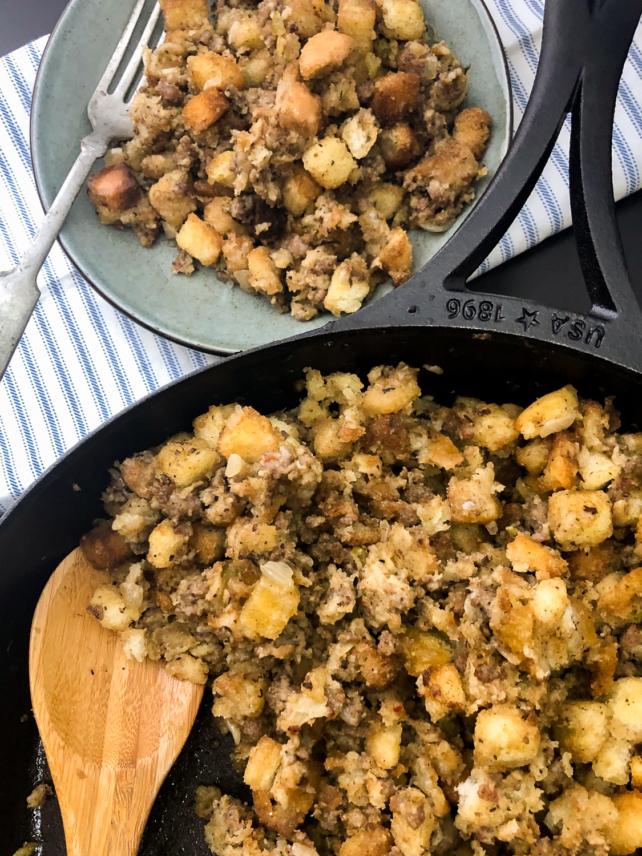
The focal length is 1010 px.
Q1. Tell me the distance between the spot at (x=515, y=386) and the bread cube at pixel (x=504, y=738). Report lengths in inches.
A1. roughly 4.3 inches

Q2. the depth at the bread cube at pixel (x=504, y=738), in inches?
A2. 11.1 inches from the camera.

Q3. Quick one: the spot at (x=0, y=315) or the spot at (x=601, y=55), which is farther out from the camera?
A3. It would be the spot at (x=0, y=315).

